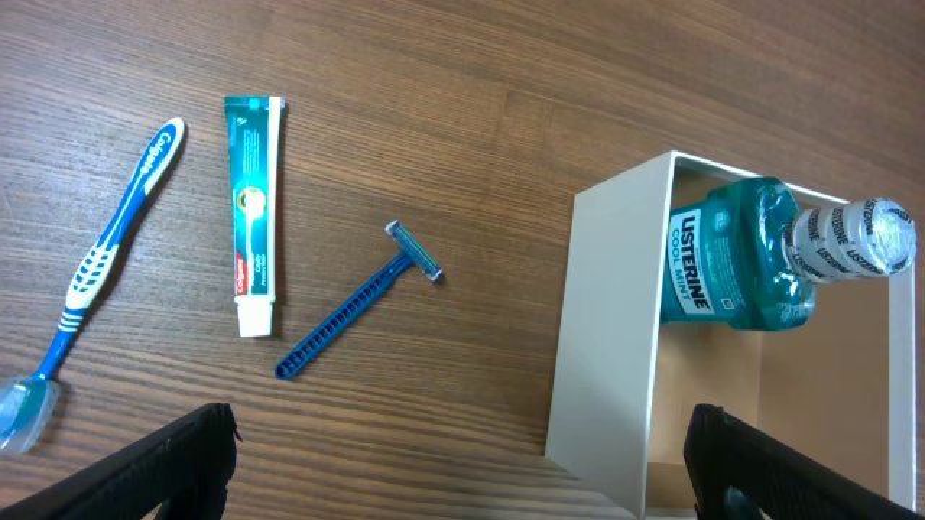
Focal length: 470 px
> Looking from the bottom of the picture upward, is the bottle at column 753, row 253 seen later than the teal toothpaste tube?
No
> Relative to the teal toothpaste tube, is the camera's pointing error a rightward one?
Yes
> If only the right half of the picture were kept, would the bottle at column 753, row 253 be cropped out?
No
> With respect to the teal toothpaste tube, does a leftward slide of the gripper in the camera image move it toward it or away from it?
Toward it
> In a NumPy image array indexed as img[row, col] with row 0 at the top, is the row index of the bottle at column 753, row 253 smaller than that of the teal toothpaste tube?
No
